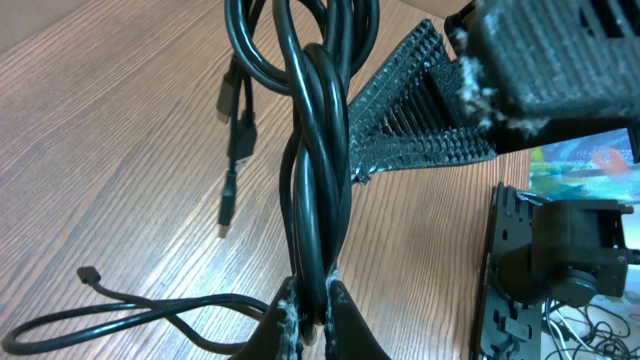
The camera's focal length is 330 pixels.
(1) i need the depth for the spot at pixel <319, 257>
In cm, please.
Solution: Approx. 8.6 cm.
(2) The spot at pixel <231, 186> to the spot at pixel <275, 52>, how far (cm)?
Solution: Approx. 27.5 cm.
(3) What's the difference between how far the spot at pixel <231, 186> is and how far the spot at pixel <418, 137> is from the camera (cm)?
Solution: Approx. 29.6 cm.
(4) closest to cam between the spot at pixel <141, 49> and the spot at pixel <32, 196>?
Solution: The spot at pixel <32, 196>.
